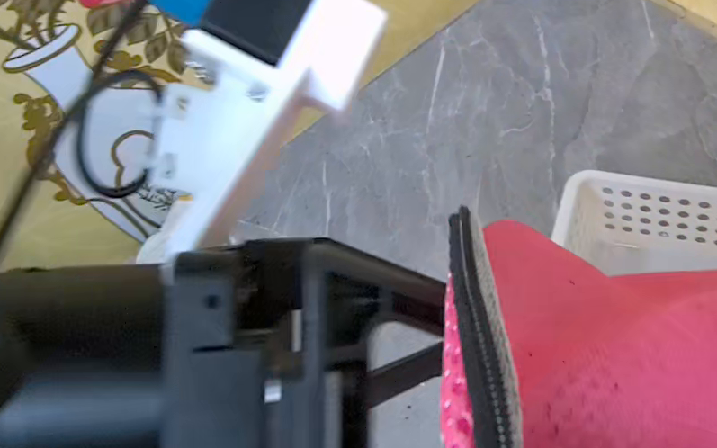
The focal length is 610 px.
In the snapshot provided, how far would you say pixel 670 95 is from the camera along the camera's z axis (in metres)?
0.560

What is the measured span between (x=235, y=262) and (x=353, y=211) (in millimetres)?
466

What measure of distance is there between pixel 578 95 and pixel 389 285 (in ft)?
1.695

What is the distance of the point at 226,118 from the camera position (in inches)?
7.44

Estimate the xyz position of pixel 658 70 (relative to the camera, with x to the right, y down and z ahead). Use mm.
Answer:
(317, -150, 581)

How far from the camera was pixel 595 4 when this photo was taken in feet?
2.188

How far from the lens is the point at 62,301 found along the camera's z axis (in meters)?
0.175

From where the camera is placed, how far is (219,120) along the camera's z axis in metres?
0.191

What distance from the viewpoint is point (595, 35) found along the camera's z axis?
2.100 ft

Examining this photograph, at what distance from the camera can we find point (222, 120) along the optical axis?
7.46 inches

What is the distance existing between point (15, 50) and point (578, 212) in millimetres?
491

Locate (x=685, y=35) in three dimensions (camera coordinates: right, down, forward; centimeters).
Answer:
(35.9, -19.2, 59.5)

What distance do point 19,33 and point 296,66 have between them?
0.483 meters

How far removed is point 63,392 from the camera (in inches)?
6.54

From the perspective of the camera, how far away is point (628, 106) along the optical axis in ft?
1.872

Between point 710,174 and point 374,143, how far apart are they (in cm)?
34.3

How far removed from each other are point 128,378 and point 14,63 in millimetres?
503

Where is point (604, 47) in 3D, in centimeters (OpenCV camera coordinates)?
(27.5, -18.4, 62.4)
